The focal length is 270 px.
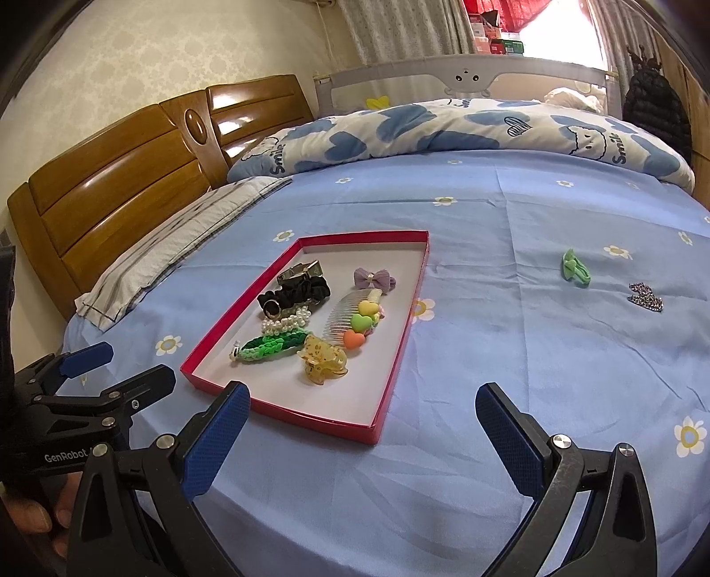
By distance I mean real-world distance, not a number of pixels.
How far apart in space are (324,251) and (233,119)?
1.174 metres

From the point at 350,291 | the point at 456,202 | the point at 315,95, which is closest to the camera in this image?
the point at 350,291

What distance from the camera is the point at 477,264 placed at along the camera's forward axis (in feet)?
1.053

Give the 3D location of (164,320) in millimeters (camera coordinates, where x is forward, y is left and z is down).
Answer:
(372, 327, 25)

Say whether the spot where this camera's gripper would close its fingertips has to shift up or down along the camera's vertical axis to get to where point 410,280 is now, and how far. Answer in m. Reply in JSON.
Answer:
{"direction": "up", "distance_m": 0.066}

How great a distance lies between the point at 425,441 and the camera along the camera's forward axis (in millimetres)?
171

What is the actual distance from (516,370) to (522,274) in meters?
0.145

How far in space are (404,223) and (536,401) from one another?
13.94 inches

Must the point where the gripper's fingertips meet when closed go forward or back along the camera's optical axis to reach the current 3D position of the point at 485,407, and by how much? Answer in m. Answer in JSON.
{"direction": "back", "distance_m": 0.031}

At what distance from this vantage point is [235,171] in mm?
926

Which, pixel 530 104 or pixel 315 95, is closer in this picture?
pixel 530 104

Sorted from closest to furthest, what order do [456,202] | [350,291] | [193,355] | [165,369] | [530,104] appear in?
[165,369] < [193,355] < [350,291] < [456,202] < [530,104]

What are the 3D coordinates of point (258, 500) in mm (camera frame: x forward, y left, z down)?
(148, 73, 139)

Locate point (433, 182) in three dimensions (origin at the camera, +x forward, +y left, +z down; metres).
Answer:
(0.573, -0.168, -0.284)

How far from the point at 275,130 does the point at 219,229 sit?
97.5 cm

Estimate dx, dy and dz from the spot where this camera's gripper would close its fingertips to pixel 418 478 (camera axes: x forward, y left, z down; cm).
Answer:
(2.0, -3.6, 7.6)

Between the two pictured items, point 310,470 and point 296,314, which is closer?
point 310,470

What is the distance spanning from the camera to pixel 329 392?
223 millimetres

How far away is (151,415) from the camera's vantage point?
220mm

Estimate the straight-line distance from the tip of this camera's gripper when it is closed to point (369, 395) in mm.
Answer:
91

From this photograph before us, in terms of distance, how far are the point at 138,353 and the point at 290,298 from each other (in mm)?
275

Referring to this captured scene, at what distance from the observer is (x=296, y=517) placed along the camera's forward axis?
138mm

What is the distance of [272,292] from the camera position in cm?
33.4

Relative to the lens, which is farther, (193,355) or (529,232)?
(529,232)

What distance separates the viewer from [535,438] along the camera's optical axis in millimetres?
66

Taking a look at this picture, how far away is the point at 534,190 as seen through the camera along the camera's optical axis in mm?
459

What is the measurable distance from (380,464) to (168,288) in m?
0.541
